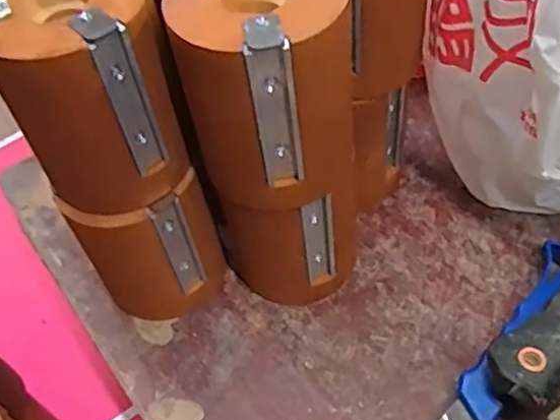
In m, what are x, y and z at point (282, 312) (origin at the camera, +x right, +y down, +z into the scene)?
(0.002, 0.066, 0.415)

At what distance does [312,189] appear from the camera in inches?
13.34

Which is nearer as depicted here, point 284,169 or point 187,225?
point 284,169

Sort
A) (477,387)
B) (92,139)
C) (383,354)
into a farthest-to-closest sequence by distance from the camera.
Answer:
(383,354), (477,387), (92,139)

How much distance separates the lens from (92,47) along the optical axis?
0.914 ft

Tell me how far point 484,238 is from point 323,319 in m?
0.12

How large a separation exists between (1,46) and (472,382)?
0.924ft

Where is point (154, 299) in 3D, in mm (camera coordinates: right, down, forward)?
(-77, 57, 413)

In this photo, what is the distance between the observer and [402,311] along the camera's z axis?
16.02 inches

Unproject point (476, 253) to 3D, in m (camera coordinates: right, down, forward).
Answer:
(0.131, 0.030, 0.429)

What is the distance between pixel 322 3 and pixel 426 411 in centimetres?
22.8

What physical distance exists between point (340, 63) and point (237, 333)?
187 mm

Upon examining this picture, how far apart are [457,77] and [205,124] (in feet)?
0.48

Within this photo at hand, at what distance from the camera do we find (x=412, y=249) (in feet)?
1.43

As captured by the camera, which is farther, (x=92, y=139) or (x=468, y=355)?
(x=468, y=355)

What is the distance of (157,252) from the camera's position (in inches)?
14.80

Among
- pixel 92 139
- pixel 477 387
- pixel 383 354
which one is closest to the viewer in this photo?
pixel 92 139

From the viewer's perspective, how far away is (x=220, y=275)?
42.7cm

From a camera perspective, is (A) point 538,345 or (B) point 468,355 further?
(B) point 468,355

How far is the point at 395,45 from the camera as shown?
367 mm

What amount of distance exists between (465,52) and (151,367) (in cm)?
25.8

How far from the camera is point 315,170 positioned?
1.086 ft

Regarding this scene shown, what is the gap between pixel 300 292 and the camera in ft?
1.33
